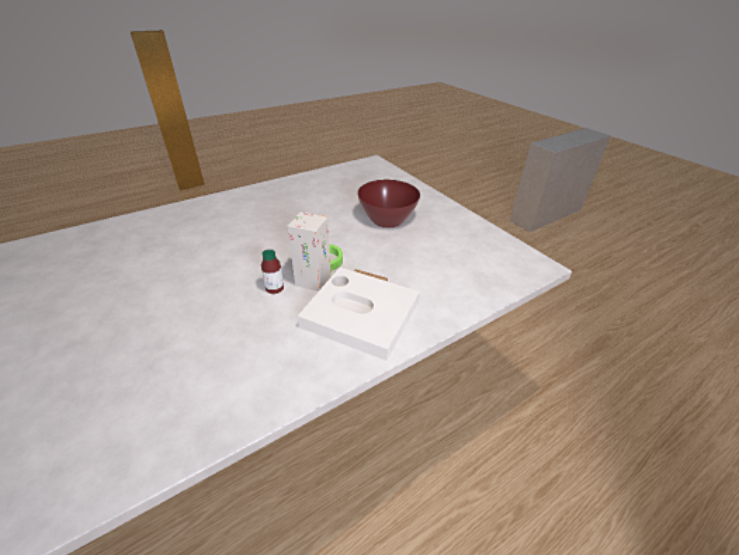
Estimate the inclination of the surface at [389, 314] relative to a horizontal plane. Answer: Roughly 0 degrees
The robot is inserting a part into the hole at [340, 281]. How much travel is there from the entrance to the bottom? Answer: Roughly 3 cm
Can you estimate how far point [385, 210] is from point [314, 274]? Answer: Roughly 32 cm
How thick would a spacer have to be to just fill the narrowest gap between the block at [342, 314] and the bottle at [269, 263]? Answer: Roughly 11 cm
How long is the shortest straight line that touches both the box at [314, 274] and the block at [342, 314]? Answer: Roughly 2 cm
